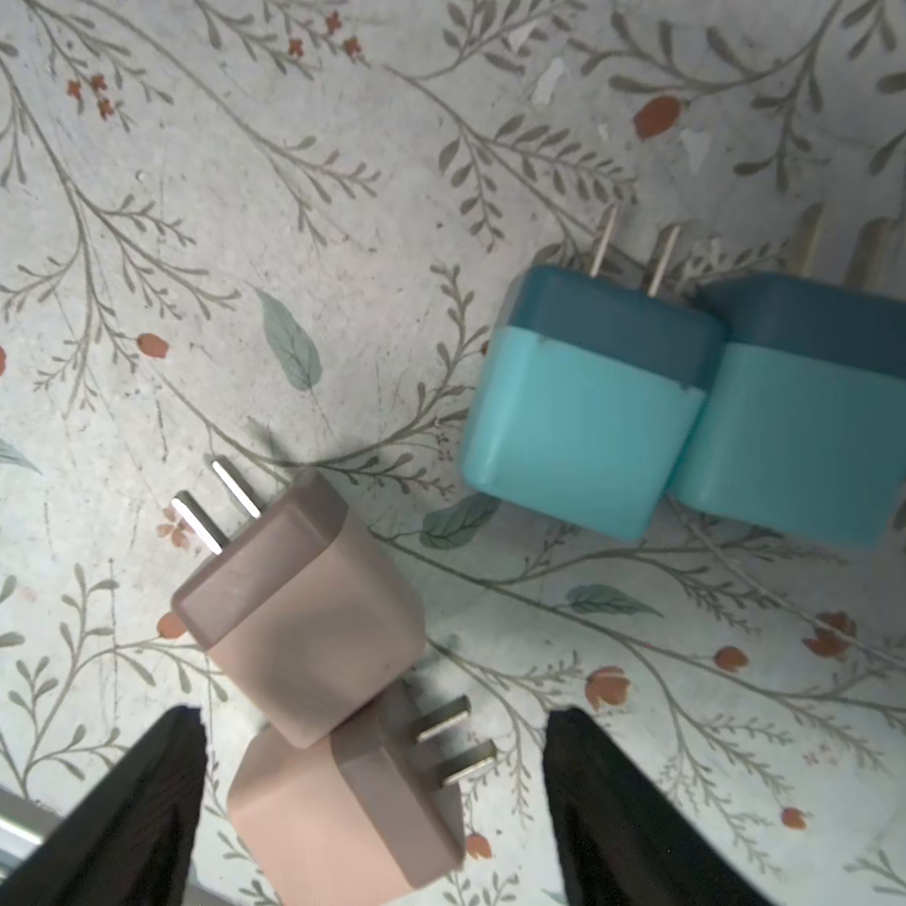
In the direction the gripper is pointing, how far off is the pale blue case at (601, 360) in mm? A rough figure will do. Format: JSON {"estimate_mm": 33}
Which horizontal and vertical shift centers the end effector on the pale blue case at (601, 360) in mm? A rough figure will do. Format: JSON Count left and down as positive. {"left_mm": -42, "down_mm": -57}
